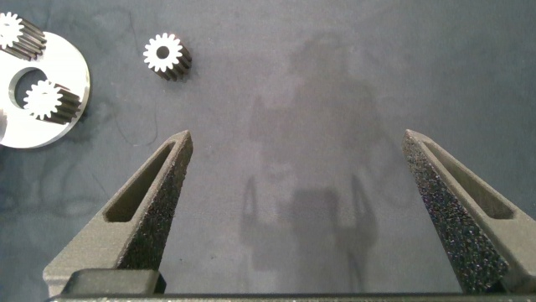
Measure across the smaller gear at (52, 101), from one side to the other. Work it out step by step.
Physical size: about 3.9 cm
Edge pixels: (45, 120), (59, 85)
Size in pixels = sqrt((59 - 45)^2 + (120 - 85)^2) = 38 px
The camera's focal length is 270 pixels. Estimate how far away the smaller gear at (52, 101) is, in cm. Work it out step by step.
Distance = focal length * physical size / size in pixels = 270 * 3.9 / 38 = 27.7 cm
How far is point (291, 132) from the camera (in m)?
0.282
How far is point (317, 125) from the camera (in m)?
0.280
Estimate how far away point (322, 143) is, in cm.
27.7
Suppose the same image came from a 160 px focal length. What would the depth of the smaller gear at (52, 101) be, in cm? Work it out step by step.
Distance = focal length * physical size / size in pixels = 160 * 3.9 / 38 = 16.4 cm
